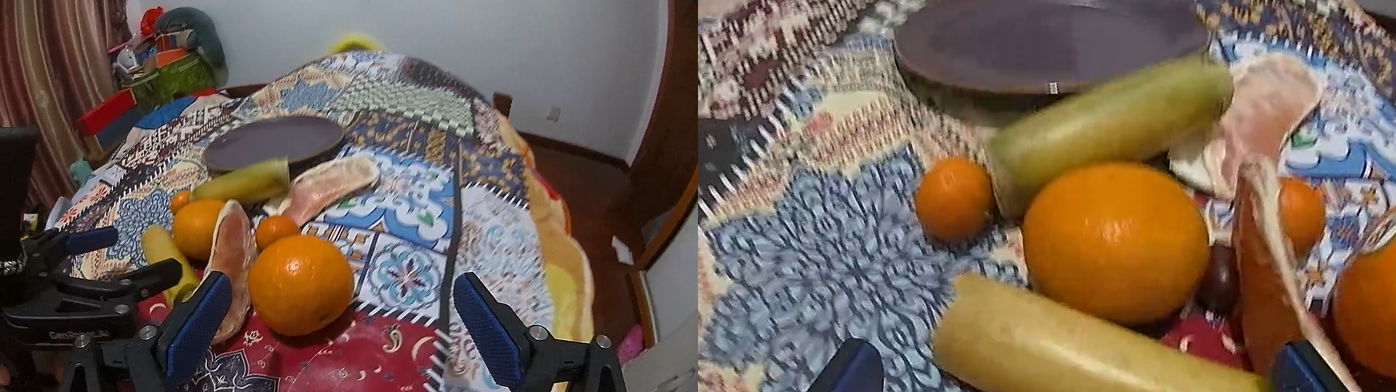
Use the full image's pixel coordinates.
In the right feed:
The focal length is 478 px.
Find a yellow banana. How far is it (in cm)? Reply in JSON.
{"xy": [1105, 376], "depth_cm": 12.0}
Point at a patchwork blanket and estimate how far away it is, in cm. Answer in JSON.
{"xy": [790, 253], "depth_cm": 16.3}
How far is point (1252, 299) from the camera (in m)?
0.14
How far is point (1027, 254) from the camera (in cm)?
15.2
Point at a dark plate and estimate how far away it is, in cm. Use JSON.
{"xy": [1050, 39], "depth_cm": 27.7}
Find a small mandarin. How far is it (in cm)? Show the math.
Position in the image: (954, 198)
Opposite edges: (943, 158), (964, 242)
Size in pixels = √((964 - 943)² + (242 - 158)²) = 87 px
True size ≈ 3.3 cm
Depth = focal length · true size / size in pixels = 478 · 3.3 / 87 = 18.1 cm
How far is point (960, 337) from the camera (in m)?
0.13
